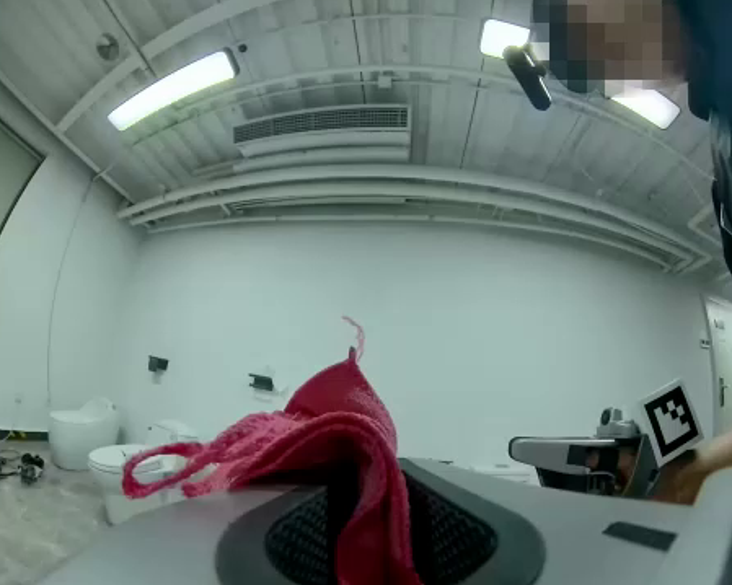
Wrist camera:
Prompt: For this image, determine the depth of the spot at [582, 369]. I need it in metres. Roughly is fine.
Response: 1.4 metres

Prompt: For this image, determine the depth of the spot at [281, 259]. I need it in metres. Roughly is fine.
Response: 2.0 metres

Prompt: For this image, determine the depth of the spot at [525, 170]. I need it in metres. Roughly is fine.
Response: 1.7 metres

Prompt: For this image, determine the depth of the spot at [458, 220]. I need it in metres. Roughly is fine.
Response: 1.8 metres

